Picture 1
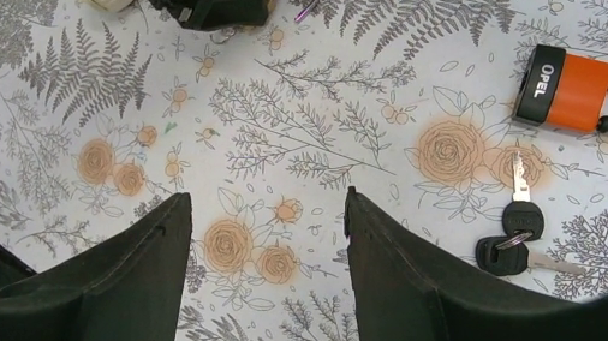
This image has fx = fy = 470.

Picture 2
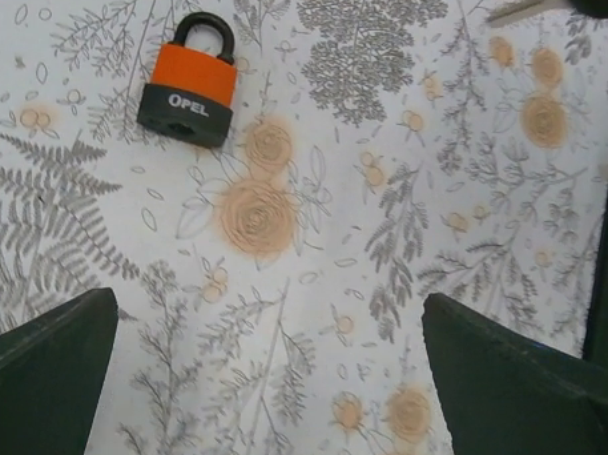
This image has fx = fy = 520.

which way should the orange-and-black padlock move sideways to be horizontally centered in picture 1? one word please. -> Left.
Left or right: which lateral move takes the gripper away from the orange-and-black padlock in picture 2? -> Right.
